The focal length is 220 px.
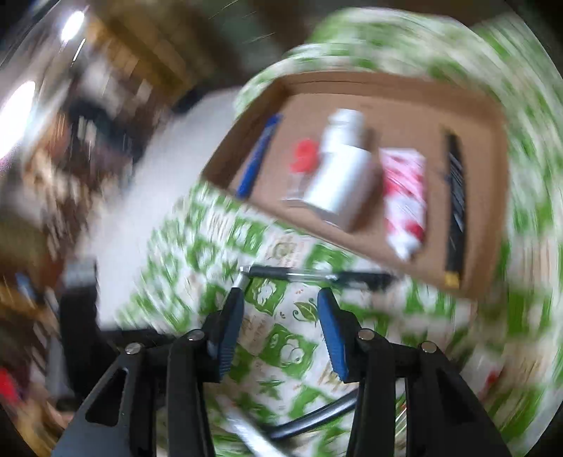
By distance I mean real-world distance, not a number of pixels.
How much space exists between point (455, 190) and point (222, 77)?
7.868ft

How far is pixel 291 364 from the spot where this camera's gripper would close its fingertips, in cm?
7.2

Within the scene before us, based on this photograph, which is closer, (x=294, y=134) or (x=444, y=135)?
(x=444, y=135)

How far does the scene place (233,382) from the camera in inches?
6.36

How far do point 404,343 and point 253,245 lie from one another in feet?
0.525

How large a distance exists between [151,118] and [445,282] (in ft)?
11.291

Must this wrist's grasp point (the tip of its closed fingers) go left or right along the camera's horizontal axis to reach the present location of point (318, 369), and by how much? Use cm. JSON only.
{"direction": "right", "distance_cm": 2.9}

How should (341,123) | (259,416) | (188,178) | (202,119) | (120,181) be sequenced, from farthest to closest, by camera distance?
1. (120,181)
2. (202,119)
3. (188,178)
4. (341,123)
5. (259,416)

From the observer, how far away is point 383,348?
64 millimetres

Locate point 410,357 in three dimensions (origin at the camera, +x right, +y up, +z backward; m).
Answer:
(0.049, -0.046, -0.061)

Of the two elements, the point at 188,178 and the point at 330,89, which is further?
the point at 188,178

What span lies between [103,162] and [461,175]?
3651 millimetres

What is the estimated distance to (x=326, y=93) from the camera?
25.1cm

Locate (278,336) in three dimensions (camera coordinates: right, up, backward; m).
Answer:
(-0.002, -0.085, -0.167)

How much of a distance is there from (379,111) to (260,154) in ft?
0.504

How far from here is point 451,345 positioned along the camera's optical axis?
10.5 cm

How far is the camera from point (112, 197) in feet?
7.628

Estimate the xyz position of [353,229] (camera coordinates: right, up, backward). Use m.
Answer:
(0.061, 0.005, -0.174)

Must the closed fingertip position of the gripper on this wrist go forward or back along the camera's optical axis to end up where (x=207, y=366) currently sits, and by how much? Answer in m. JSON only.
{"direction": "back", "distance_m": 0.065}

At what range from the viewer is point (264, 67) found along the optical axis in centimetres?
135.8

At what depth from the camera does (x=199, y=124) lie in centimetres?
174.8

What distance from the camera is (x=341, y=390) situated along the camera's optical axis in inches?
5.00

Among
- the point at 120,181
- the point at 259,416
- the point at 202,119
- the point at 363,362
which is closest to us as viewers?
the point at 363,362

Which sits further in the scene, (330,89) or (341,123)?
(330,89)

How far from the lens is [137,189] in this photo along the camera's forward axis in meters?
1.901

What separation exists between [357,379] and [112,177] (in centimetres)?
369.0

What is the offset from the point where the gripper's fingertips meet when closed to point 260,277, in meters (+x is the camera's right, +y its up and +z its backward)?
(-0.019, -0.001, -0.063)
